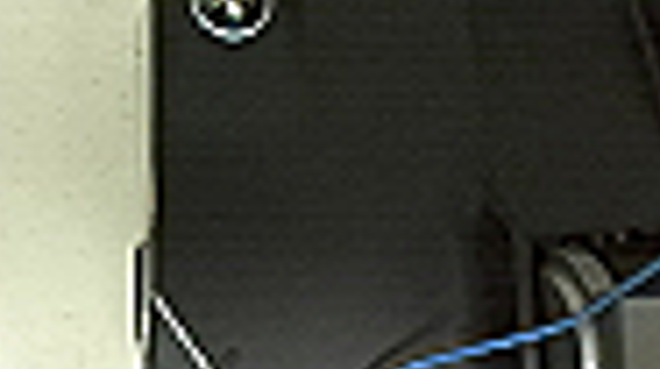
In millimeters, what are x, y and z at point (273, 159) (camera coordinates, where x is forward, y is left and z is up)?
(443, 37, 17)

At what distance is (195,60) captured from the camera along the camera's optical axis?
0.449 m

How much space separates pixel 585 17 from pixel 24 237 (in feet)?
1.926

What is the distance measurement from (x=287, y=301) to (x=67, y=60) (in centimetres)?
44.4

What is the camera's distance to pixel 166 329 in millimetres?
421

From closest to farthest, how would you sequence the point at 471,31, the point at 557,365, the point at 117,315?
the point at 557,365, the point at 471,31, the point at 117,315

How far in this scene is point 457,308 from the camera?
416 millimetres

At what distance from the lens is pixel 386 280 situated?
42.4 cm

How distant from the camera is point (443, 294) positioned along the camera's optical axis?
16.51 inches

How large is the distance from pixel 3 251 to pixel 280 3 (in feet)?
1.385

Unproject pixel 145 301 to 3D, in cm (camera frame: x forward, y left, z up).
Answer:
(42.5, 11.3, -7.3)

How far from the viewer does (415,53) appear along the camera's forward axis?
463mm

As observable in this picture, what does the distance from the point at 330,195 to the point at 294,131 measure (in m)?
0.050

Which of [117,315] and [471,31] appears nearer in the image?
[471,31]

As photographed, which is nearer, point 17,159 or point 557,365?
point 557,365

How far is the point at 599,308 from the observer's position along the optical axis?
34.0cm

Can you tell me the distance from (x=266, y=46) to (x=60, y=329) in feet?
1.335

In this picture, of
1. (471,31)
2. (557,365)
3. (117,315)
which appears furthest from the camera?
(117,315)

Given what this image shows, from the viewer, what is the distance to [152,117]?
1.456 feet

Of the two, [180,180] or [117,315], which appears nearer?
[180,180]

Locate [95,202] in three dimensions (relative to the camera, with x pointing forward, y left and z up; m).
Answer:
(0.714, 0.239, -0.018)

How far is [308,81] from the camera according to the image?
0.454 metres

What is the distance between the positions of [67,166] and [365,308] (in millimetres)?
427
